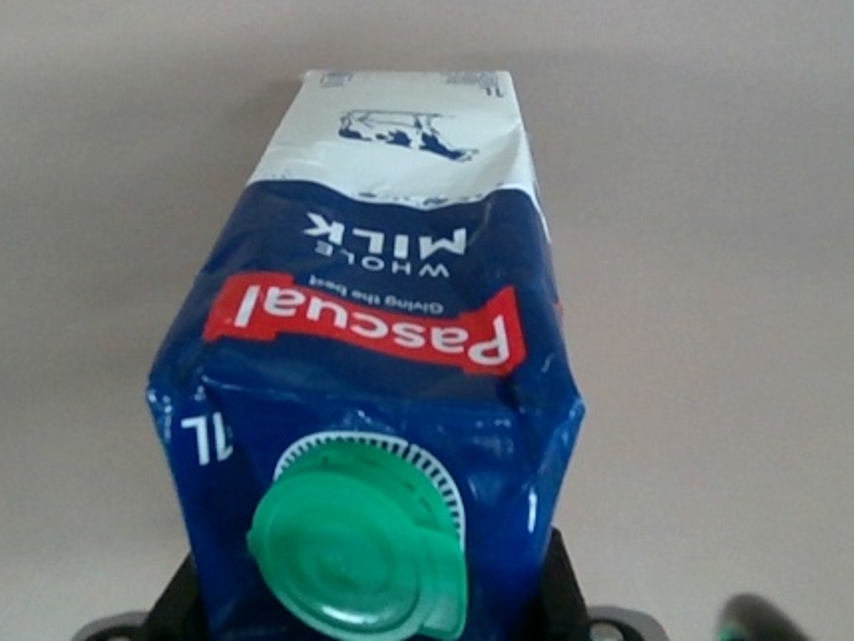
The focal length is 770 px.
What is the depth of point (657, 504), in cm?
45.2
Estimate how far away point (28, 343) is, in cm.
40.0
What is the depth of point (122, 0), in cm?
33.0
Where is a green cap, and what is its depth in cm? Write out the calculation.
Location: (353, 536)
Edge pixels: (249, 542), (460, 542)
Apparent size = 460 - 249 = 211 px
Real size ~ 3.2 cm
Depth = focal length * real size / apparent size = 770 * 3.2 / 211 = 11.7 cm
